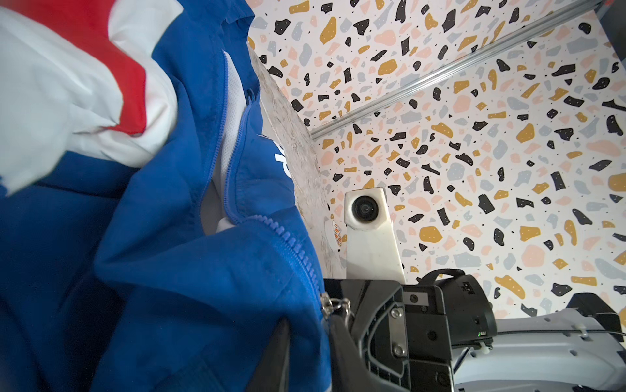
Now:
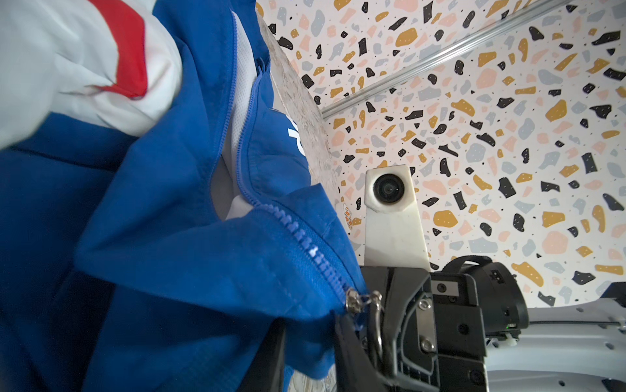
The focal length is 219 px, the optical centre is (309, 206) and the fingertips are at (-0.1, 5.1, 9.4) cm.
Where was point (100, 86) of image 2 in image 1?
[105, 126]
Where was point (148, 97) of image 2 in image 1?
[147, 134]
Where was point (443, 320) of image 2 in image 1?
[414, 328]
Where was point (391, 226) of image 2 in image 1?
[369, 243]
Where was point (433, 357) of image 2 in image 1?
[403, 361]
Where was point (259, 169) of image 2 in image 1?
[244, 193]
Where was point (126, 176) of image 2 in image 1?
[129, 202]
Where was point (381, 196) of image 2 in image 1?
[359, 216]
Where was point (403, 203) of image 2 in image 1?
[377, 222]
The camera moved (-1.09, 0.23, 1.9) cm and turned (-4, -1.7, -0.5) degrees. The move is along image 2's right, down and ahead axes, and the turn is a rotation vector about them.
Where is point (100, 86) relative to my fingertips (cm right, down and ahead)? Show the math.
Match in image 1: (105, 126)
Lens distortion: small
Corrected for the turn = (105, 126) rotated by (4, 1.7, 0.5) degrees = (112, 109)
Parallax in y = 109 - 86 = 23 px
Pixels from centre = 109 - 206 = -97 px
Depth = (focal length * move down - pixels from centre * move ahead) / parallax = (219 * 0.23 - (-97) * 1.9) / 23 = (50.37 - (-184.3)) / 23 = 234.67 / 23 = 10.2 cm
Right of the camera: about -9.7 cm
Down from the camera: about -5.3 cm
From the fingertips = (right, down, depth) - fingertips = (-9.7, -5.3, 10.2) - (-0.1, 5.1, 9.4) = (-9.6, -10.4, 0.8) cm
Between the fingers? no
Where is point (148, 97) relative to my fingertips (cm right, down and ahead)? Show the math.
Match in image 1: (147, 134)
Lens distortion: small, but non-square pixels can throw off triangulation
Depth: about 12.2 cm
Right of the camera: about -8.9 cm
Down from the camera: about -5.7 cm
From the fingertips = (right, down, depth) - fingertips = (-8.9, -5.7, 12.2) - (-0.1, 5.1, 9.4) = (-8.8, -10.8, 2.8) cm
Between the fingers? no
